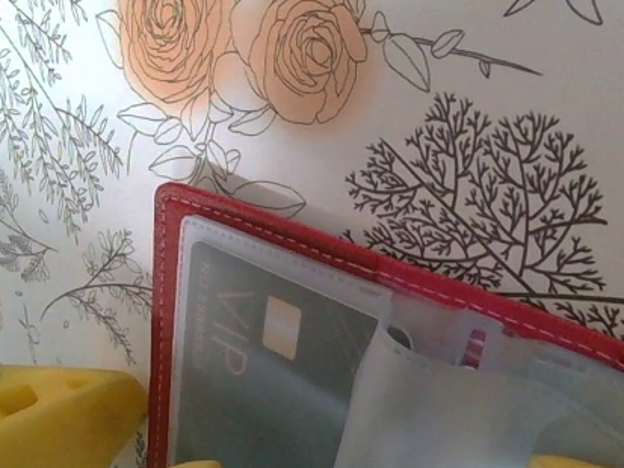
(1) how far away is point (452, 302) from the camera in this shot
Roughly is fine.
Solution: It's roughly 94 mm from the lens.
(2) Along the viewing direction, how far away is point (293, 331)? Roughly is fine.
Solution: Point (293, 331) sits about 112 mm away.
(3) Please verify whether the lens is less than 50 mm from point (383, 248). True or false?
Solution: False.
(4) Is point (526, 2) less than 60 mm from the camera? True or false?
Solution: False.
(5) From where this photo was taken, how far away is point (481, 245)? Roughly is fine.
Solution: 95 mm or so.
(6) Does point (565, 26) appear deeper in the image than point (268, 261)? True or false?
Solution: False.
